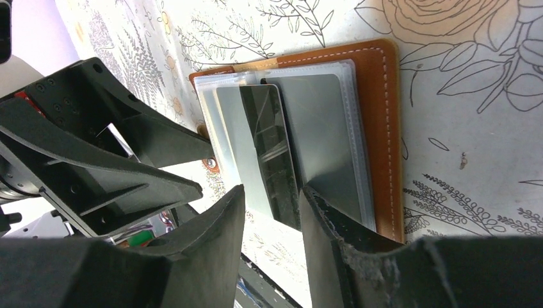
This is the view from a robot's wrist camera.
Query: Find the depth of the point at (527, 176). Answer in cm.
Result: 7.9 cm
Query: Distance of the point at (7, 201) from the lens? Answer in cm.
Result: 21.1 cm
Query: Could you estimate how far the point at (143, 194) is from the camera? Answer in cm.
Result: 18.8 cm
Query: In three-dimensional space, how far apart are the point at (13, 172) and the point at (364, 57)? Answer in cm.
Result: 23.2 cm
Query: What's the distance from my viewpoint to the point at (13, 172)? Answer in cm.
Result: 18.6 cm
Query: The point at (344, 98) or the point at (323, 164): which one is farther away from the camera?
Result: the point at (323, 164)
Query: Is the point at (364, 57) less than 18 cm from the camera? Yes or no?
Result: yes
